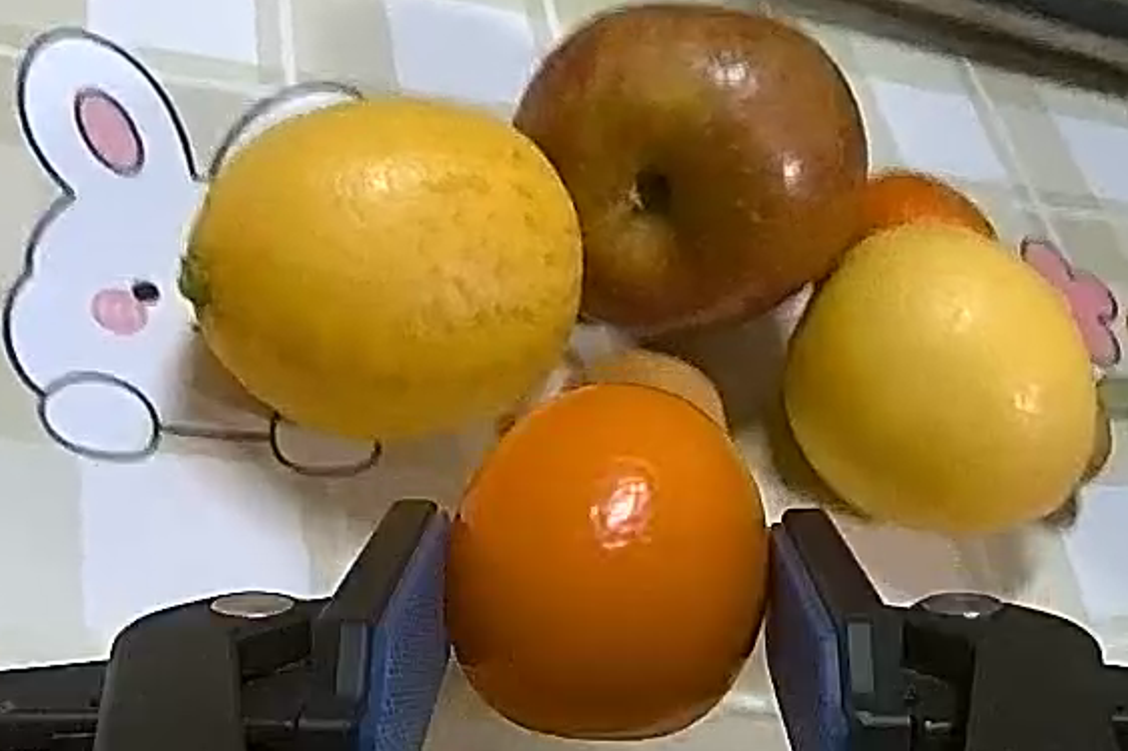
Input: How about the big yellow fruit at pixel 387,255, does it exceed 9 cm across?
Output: No.
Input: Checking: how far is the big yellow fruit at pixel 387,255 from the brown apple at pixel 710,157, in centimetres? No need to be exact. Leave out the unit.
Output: 7
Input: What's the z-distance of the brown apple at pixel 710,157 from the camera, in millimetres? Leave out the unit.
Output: 256
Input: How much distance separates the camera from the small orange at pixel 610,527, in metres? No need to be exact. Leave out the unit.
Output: 0.13
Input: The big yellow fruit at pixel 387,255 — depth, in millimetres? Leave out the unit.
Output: 215
